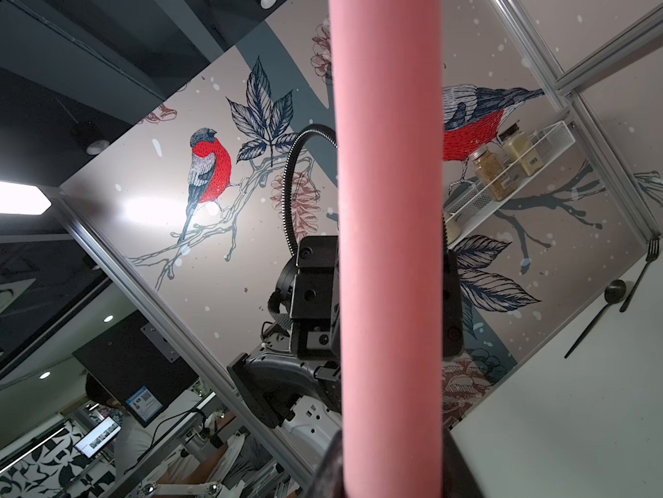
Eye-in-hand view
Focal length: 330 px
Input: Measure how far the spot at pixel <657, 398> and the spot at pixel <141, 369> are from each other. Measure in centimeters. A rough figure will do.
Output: Around 107 centimeters
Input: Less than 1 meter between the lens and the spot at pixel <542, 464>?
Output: Yes
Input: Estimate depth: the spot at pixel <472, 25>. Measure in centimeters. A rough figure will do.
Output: Around 73 centimeters
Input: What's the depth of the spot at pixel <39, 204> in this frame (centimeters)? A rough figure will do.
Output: Around 69 centimeters
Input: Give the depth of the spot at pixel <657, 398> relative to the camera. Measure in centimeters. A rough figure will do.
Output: Around 41 centimeters
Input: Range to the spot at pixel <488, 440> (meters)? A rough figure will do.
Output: Around 0.60 meters
